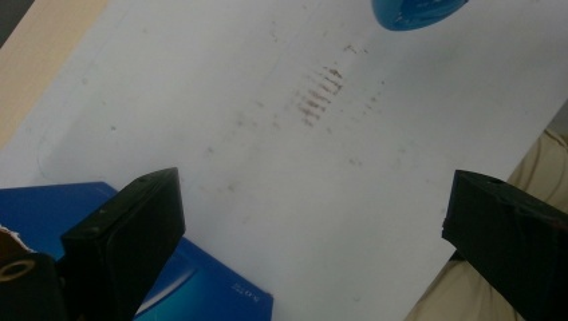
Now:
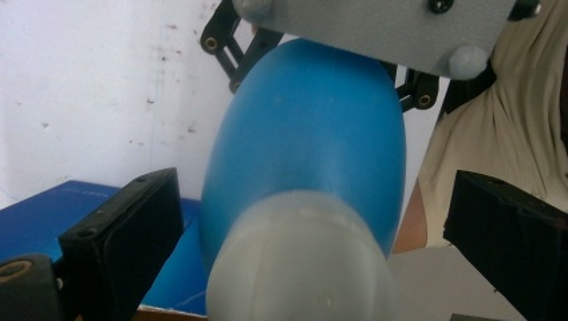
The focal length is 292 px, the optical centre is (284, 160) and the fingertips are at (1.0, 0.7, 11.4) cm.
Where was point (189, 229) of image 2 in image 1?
[195, 279]
